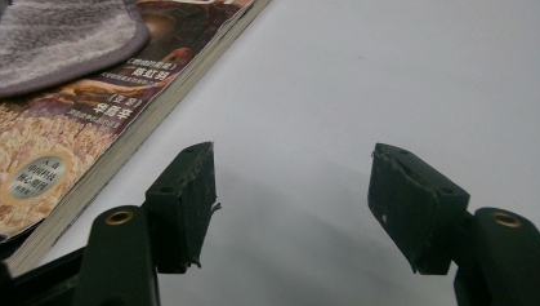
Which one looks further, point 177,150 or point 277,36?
point 277,36

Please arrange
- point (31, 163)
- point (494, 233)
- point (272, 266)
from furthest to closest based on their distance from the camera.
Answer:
point (31, 163)
point (272, 266)
point (494, 233)

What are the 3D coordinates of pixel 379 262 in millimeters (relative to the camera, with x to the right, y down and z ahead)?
(43, 43, 110)

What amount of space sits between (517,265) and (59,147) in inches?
6.78

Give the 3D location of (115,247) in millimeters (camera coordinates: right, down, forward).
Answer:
(-31, 19, 57)

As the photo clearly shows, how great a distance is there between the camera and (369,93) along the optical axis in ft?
0.560

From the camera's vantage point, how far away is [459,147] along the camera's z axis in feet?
0.474

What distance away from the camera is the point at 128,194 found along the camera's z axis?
0.130 meters

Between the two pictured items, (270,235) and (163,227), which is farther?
(270,235)

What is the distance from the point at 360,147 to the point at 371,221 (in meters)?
0.041

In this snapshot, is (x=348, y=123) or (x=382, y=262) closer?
(x=382, y=262)

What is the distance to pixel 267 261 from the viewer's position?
0.361ft

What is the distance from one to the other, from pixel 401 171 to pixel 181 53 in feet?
0.503

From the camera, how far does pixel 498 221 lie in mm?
62

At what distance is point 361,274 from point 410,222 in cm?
4.2

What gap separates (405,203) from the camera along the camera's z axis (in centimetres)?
7.7

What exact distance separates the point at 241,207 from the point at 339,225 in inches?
1.70

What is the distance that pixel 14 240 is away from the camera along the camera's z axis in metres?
0.106

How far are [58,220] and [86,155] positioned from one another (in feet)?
0.102

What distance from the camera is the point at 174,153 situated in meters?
0.144

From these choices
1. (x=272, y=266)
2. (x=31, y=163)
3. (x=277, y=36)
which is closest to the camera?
(x=272, y=266)

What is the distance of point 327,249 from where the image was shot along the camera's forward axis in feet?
0.370

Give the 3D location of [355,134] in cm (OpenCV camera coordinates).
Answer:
(4.6, -1.0, 15.0)
